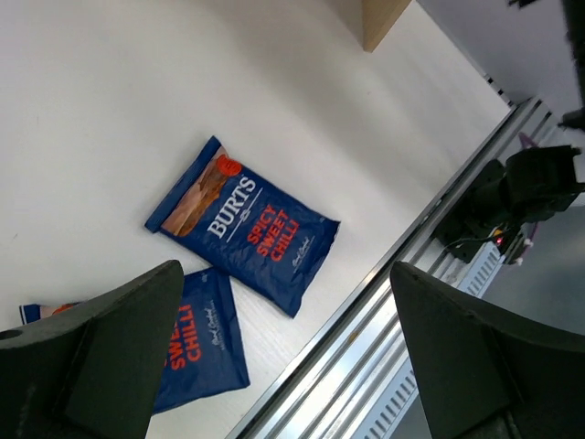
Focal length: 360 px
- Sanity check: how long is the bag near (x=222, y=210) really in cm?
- 19.5 centimeters
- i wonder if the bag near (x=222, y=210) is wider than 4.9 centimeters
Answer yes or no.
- Yes
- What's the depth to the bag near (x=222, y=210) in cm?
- 40.8 centimeters
